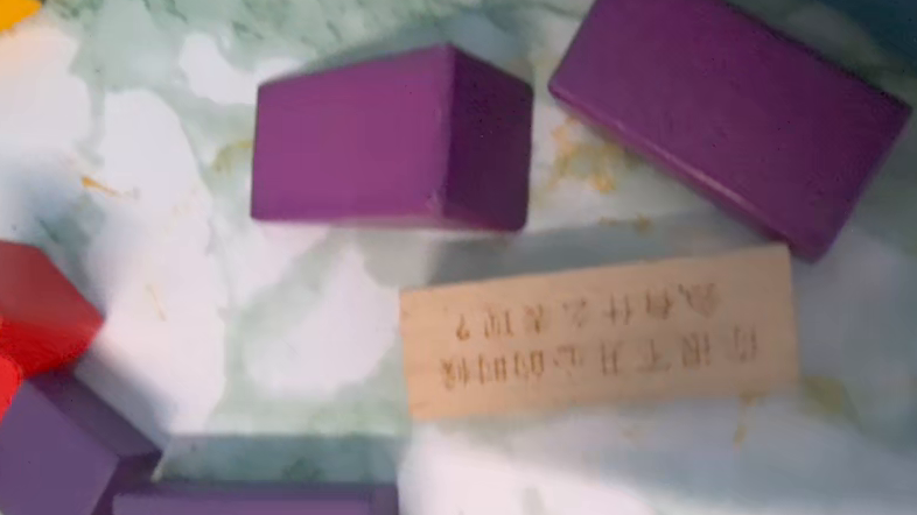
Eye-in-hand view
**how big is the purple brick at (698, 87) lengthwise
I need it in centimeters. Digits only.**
5.9

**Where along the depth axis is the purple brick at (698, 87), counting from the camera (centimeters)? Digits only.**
14.6

